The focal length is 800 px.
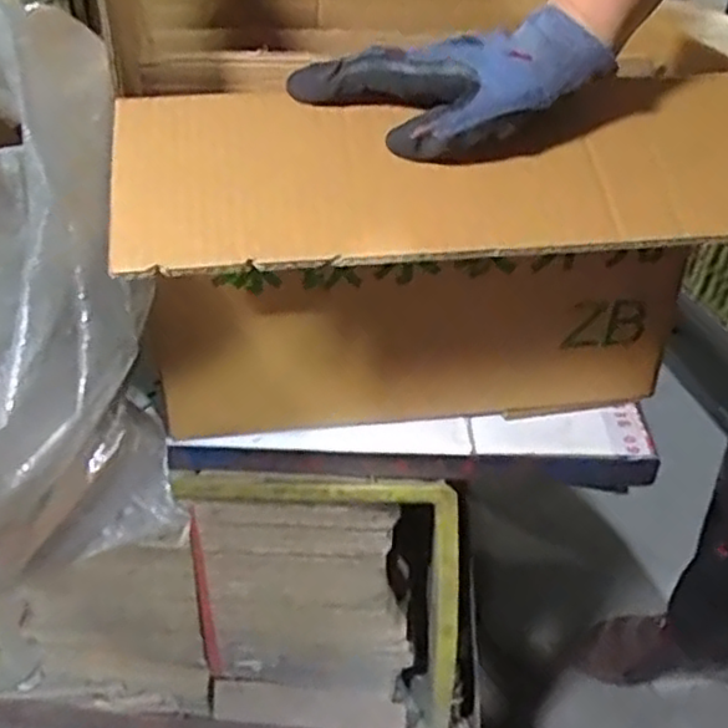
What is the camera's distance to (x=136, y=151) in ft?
1.477

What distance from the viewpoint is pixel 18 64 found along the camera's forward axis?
44.1 cm

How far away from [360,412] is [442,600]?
21.2 centimetres

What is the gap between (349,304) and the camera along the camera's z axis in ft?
1.925

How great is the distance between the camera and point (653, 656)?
1.045 m

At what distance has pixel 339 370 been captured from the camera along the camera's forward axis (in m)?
0.611

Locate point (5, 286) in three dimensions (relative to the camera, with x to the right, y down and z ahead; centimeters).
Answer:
(-17.2, -3.7, 38.2)

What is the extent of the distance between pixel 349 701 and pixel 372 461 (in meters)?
0.305

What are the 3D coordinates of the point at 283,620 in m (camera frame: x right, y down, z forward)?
(-0.081, 0.253, 0.804)

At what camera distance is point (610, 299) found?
62.0 centimetres

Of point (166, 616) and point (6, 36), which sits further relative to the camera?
point (166, 616)

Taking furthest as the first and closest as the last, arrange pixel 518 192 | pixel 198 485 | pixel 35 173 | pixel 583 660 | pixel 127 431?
pixel 583 660 > pixel 198 485 > pixel 127 431 > pixel 518 192 > pixel 35 173

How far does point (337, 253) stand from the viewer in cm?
43.1

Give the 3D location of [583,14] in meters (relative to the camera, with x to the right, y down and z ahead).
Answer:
(0.117, -0.187, 0.427)

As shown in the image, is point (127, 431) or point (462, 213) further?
point (127, 431)

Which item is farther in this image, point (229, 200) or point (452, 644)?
point (452, 644)

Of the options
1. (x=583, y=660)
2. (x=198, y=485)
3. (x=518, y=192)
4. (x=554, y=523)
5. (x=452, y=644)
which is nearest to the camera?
(x=518, y=192)

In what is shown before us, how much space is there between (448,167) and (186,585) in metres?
0.513

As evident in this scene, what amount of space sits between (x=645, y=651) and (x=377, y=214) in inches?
33.11

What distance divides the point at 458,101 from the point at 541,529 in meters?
1.040

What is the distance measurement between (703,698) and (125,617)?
77.4 cm

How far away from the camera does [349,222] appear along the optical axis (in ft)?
1.442

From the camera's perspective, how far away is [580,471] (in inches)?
25.70
